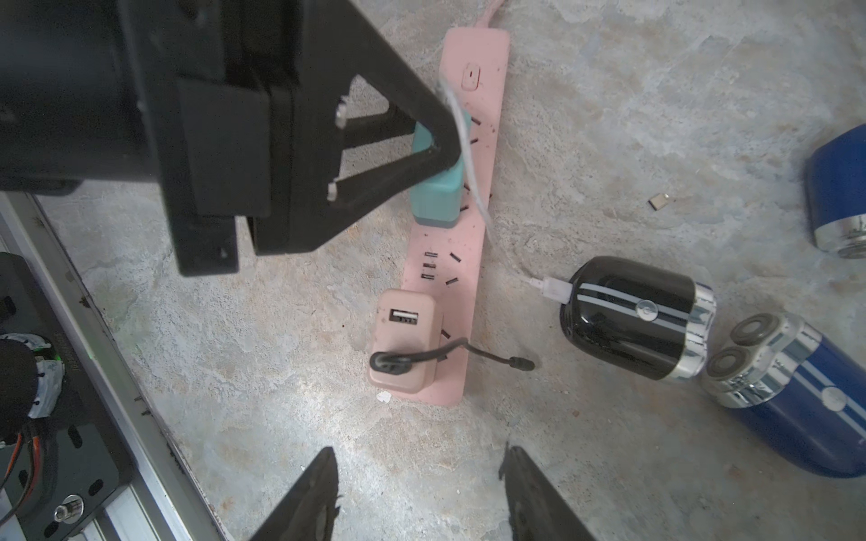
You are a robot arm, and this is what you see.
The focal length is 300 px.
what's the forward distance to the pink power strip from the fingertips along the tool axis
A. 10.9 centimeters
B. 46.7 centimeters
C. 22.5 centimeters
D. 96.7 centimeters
A
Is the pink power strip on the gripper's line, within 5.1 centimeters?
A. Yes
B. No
A
